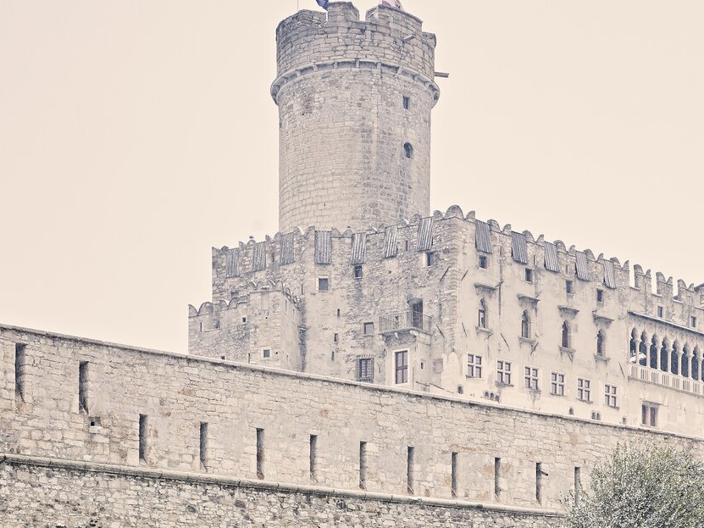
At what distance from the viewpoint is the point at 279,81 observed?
7195 centimetres

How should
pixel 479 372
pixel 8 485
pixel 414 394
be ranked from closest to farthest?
pixel 8 485, pixel 414 394, pixel 479 372

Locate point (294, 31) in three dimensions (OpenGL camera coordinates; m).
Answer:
(-2.11, 8.52, -71.42)

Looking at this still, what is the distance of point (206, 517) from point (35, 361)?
428cm

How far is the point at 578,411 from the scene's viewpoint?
66791 millimetres

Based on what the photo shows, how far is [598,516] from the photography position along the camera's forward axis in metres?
37.5

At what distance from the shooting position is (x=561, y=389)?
218ft

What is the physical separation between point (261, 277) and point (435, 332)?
8054 millimetres

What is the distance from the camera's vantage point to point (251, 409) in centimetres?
3413

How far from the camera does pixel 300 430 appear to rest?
35.0 m

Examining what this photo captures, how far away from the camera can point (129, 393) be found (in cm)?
3239

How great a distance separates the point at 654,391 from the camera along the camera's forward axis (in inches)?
2751

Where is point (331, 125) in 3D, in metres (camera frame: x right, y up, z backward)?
(-0.73, 5.01, -70.09)

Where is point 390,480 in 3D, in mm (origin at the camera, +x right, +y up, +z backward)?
(738, -4104, -36741)

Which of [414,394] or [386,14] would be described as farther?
[386,14]

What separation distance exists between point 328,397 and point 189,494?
3.94 metres

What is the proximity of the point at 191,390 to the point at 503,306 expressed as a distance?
33088mm

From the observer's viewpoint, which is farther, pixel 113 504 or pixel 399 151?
pixel 399 151

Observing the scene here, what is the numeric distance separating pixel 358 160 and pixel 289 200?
10.7 ft

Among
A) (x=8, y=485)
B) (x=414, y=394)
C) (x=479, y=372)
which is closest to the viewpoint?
(x=8, y=485)

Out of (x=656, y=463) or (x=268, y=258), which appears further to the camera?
(x=268, y=258)

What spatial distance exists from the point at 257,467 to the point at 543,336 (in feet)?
109

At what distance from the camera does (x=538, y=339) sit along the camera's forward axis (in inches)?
2606
